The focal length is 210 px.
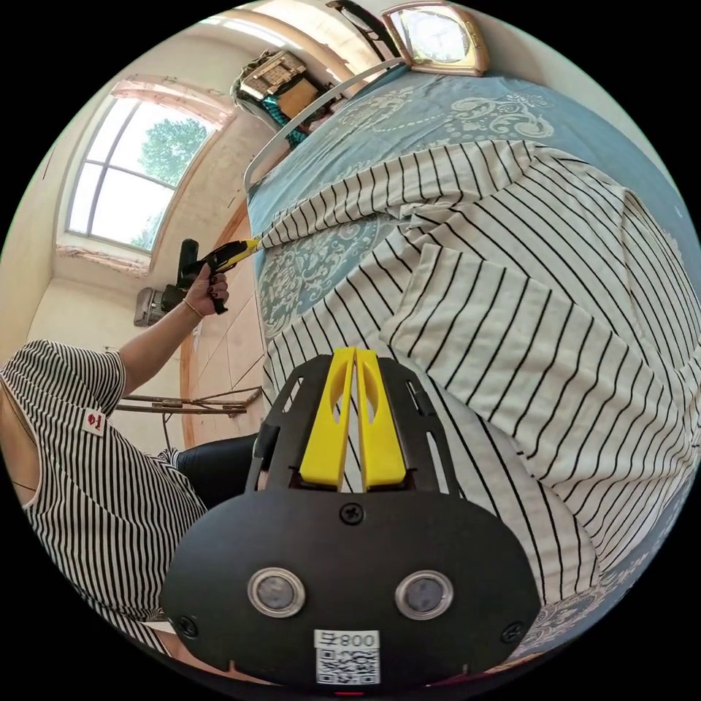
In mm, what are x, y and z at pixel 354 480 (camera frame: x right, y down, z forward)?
(1, 163, 247)

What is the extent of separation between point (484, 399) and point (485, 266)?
0.481 ft

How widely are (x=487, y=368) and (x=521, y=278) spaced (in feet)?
0.352

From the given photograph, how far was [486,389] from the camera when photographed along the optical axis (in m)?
0.179

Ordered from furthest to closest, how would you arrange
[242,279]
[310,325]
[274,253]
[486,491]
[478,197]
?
[242,279] → [274,253] → [310,325] → [478,197] → [486,491]

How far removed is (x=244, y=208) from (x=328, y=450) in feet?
12.443

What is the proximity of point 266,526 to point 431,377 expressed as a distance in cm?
20.9

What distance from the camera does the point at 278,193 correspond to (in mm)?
525

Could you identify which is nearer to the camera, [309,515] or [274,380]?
[309,515]

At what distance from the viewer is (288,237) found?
1.370 feet

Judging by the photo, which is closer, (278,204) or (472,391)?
(472,391)

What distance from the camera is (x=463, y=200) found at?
8.09 inches

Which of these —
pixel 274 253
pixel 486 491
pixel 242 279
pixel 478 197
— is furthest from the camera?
pixel 242 279

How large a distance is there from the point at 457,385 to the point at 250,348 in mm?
2002

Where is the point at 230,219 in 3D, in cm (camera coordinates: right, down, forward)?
(-213.3, -239.6, 270.4)

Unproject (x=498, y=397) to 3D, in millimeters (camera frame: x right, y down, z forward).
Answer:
(142, 39, 170)

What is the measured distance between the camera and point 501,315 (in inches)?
7.01

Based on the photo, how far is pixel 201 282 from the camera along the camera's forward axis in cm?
35.3

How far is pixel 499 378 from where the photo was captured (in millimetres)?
172

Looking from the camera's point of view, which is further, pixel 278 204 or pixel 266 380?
pixel 278 204

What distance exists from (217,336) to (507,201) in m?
3.161

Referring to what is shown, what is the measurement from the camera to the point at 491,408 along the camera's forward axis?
17.3 centimetres

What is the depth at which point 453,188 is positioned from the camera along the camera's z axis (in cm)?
20.8
